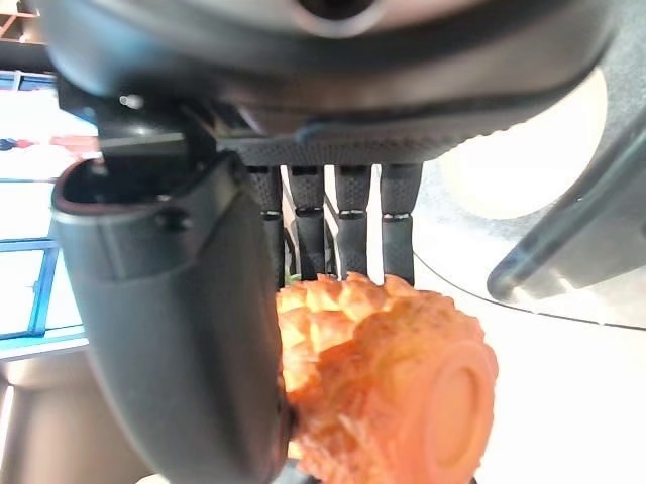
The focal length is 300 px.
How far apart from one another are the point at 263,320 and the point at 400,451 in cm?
4.9

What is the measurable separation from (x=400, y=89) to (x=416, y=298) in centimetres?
7.2

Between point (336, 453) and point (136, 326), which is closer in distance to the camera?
point (136, 326)

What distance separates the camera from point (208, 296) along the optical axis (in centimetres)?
5.0

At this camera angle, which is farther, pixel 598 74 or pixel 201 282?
pixel 598 74

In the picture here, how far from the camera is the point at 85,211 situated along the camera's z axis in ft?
0.139

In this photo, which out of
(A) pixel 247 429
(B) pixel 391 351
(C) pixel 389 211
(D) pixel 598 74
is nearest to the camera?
(A) pixel 247 429

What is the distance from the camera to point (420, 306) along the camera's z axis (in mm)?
100

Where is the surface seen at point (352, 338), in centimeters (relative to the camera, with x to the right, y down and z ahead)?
(0.9, 2.6, 9.1)

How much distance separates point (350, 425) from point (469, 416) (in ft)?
0.152

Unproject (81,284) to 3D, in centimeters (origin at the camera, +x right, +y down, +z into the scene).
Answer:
(-3.6, 0.5, 4.6)

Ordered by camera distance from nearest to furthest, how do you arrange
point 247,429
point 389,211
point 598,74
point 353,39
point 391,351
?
1. point 353,39
2. point 247,429
3. point 391,351
4. point 389,211
5. point 598,74

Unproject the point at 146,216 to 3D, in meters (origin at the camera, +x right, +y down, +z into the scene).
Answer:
(-0.024, -0.005, 0.042)

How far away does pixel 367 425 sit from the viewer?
7.5cm

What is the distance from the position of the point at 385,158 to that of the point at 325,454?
79 millimetres

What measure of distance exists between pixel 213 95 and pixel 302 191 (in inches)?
3.50

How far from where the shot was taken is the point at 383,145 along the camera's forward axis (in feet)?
0.246

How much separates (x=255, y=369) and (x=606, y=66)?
350 millimetres

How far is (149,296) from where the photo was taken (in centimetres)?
4.6

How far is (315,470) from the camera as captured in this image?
0.076 metres

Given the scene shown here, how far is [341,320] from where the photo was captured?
99 millimetres

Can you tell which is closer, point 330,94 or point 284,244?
point 330,94

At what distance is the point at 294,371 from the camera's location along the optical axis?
88mm
